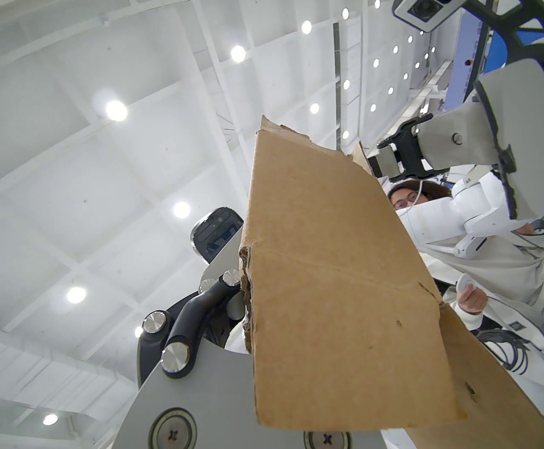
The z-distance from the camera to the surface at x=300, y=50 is 3.84 m.
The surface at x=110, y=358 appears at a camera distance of 4.79 m.
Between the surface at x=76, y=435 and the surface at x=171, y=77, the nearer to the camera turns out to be the surface at x=171, y=77.
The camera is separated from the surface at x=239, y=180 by 4.33 m.
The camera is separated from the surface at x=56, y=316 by 3.95 m.
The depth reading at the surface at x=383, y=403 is 0.05 m.
